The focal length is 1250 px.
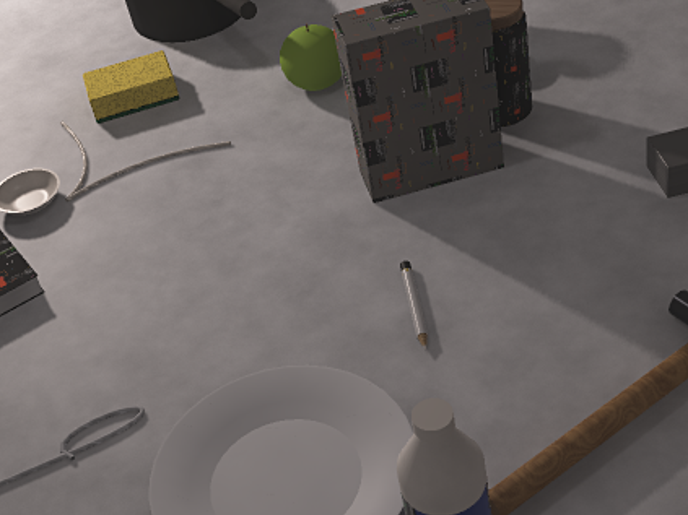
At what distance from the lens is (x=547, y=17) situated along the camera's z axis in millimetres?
1583

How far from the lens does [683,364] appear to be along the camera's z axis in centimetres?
109.9

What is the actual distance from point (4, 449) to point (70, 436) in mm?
65

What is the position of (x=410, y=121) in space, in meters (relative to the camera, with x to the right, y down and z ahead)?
(0.070, -0.143, 1.303)

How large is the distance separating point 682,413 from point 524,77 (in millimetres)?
461

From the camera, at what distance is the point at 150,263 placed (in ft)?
4.411

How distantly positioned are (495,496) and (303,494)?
0.168m

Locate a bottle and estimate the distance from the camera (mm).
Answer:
(446, 504), 907 mm

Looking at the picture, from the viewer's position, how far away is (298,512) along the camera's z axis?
3.511 ft

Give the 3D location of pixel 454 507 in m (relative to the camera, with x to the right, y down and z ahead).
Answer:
(0.080, 0.180, 0.911)

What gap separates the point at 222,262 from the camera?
132.9cm

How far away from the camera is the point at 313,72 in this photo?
58.73 inches

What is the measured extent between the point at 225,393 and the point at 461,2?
454mm

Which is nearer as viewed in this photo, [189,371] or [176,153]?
[189,371]

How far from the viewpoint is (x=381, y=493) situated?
41.79 inches

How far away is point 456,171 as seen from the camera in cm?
136.0
